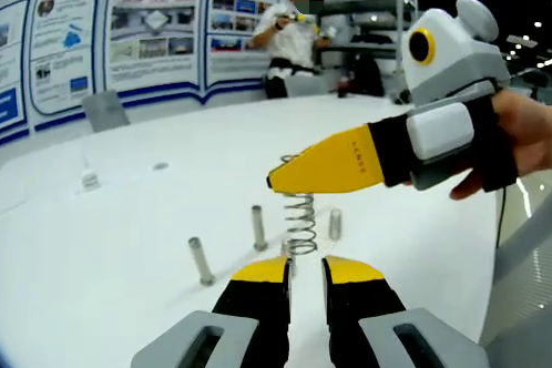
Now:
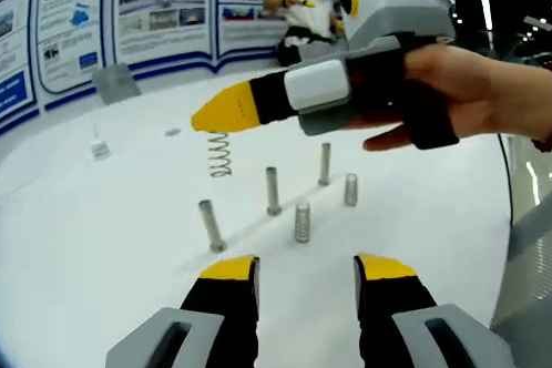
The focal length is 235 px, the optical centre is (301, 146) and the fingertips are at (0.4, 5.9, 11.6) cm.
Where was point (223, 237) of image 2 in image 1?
[212, 272]
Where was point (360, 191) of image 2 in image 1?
[344, 225]
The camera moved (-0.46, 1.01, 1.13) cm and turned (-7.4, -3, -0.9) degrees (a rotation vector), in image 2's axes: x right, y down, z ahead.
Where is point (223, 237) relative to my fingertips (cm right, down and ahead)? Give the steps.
Match in image 1: (212, 272)
Lens distortion: too large to triangulate
Depth ≈ 22.0 cm
Right of the camera ≈ -8.1 cm
Down from the camera ≈ 9.4 cm
From the fingertips = (right, down, depth) − fingertips = (-8.1, 9.4, 22.0) − (0.4, 5.9, 11.6) = (-8.5, 3.5, 10.4) cm
If I closed now, would that point be between the fingertips? no
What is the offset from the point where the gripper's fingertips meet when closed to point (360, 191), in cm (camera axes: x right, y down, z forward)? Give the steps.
Match in image 1: (344, 225)
Lens distortion: small
Without the rotation = (344, 225) rotated by (7.4, 3, 0.9) degrees = (354, 194)
Parallax in x = 354 − 360 = -6 px, too small to triangulate
Depth ≈ 30.0 cm
Right of the camera ≈ 7.8 cm
Down from the camera ≈ 5.9 cm
From the fingertips = (right, down, depth) − fingertips = (7.8, 5.9, 30.0) − (0.4, 5.9, 11.6) = (7.4, 0.0, 18.4) cm
If I closed now, would that point be between the fingertips? no
